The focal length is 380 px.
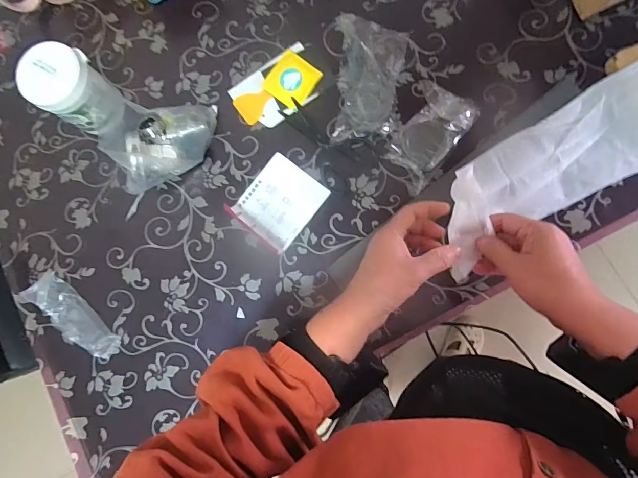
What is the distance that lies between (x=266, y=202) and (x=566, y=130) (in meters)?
0.386

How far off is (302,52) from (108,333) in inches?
18.88

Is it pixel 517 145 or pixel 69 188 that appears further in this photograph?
pixel 69 188

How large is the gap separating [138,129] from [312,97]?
239mm

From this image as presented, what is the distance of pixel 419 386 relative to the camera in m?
0.371

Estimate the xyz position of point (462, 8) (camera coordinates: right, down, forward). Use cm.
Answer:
(20.1, -32.3, 53.6)

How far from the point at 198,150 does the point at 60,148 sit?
9.06 inches

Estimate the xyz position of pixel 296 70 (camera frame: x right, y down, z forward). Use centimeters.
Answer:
(-3.2, -23.5, 53.6)

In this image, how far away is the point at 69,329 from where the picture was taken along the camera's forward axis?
0.529 meters

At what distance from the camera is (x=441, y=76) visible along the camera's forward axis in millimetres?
526

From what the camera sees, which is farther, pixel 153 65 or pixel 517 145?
pixel 153 65

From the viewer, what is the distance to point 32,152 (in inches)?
23.06

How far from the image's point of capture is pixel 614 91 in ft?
1.501

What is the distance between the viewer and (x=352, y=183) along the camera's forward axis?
1.711 feet

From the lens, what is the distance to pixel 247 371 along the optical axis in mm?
311

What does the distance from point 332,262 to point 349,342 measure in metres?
0.191

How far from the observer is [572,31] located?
20.25 inches

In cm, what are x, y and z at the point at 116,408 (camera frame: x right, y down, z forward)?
(-27.2, 22.8, 51.5)

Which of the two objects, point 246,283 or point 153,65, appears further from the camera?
point 153,65

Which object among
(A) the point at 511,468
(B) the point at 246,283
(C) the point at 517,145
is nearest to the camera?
(A) the point at 511,468

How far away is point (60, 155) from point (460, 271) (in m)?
0.589

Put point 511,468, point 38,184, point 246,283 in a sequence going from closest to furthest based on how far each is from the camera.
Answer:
point 511,468 < point 246,283 < point 38,184

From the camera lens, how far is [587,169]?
0.473 meters
